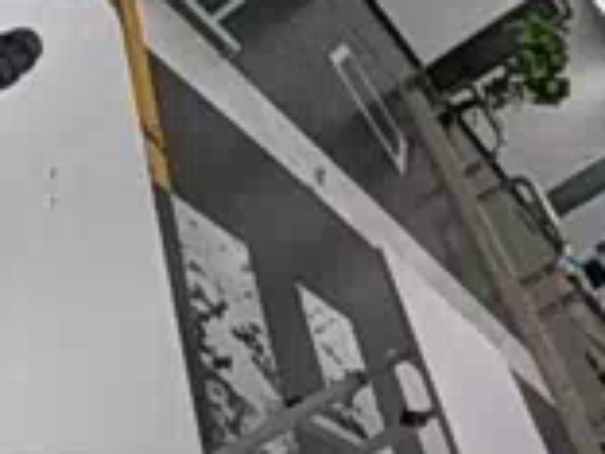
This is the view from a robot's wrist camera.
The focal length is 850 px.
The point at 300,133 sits 176.5 inches from the camera.
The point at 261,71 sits 176.4 inches from the camera.
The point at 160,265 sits 31.6 inches from the camera.
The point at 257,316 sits 109.3 inches from the camera.
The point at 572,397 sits 259.6 inches from the camera.
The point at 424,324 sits 59.7 inches from the camera.
